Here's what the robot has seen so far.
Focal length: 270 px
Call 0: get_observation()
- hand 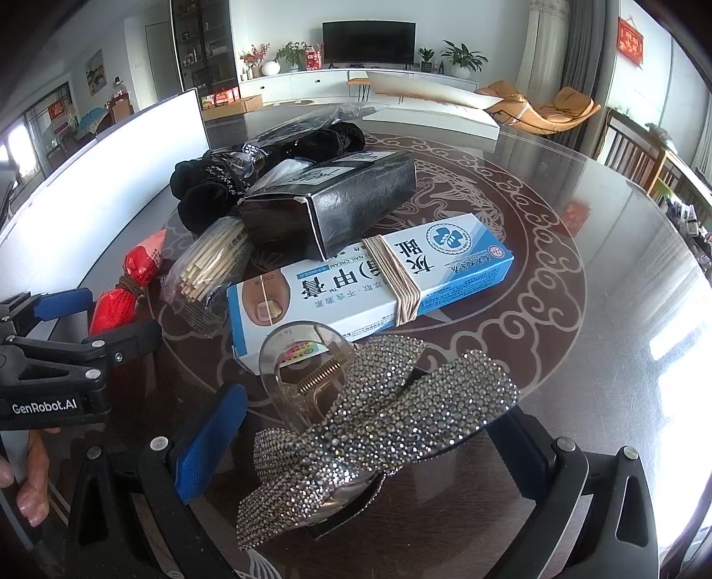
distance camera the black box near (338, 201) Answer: 4.6 inches
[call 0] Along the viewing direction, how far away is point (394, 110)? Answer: 12.5 inches
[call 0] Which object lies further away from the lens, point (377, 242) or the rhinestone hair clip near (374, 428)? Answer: point (377, 242)
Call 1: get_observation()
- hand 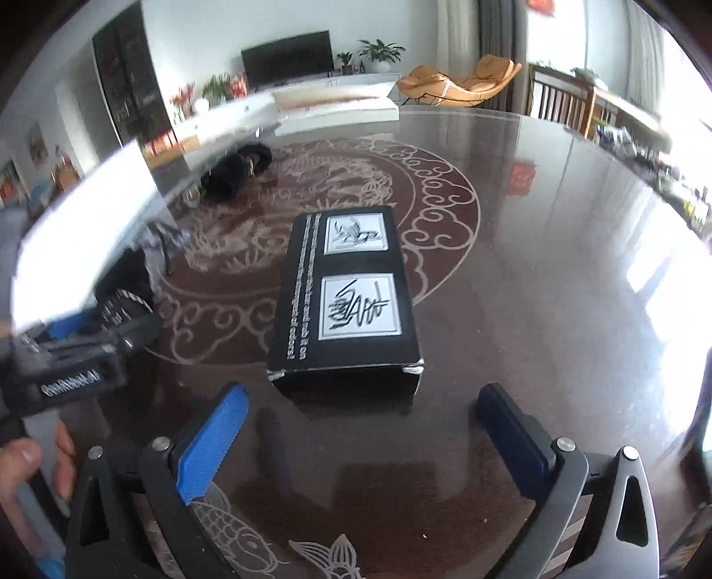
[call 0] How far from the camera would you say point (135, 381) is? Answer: 4.4 inches
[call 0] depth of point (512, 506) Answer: 3.2 inches
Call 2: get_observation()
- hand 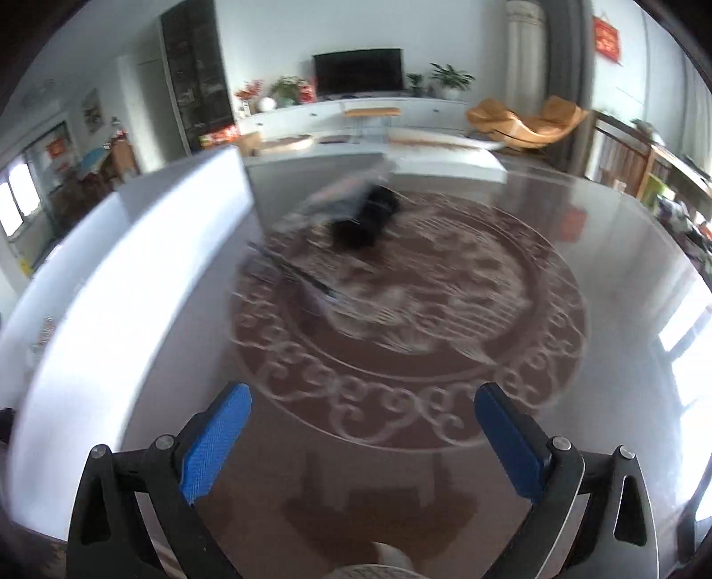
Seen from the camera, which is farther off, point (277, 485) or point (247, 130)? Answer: point (247, 130)
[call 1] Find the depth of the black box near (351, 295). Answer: 4.5 inches
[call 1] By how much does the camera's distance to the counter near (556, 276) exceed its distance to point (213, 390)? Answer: 1.0 inches
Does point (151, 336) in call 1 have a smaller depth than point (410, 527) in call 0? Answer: no
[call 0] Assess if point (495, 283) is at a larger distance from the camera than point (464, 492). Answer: yes
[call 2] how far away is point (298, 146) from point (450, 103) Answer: 58.5 inches
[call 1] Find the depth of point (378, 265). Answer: 4.9 inches
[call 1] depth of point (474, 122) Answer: 14.6 inches
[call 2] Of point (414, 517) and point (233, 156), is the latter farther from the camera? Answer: yes
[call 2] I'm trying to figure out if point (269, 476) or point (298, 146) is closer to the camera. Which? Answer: point (269, 476)
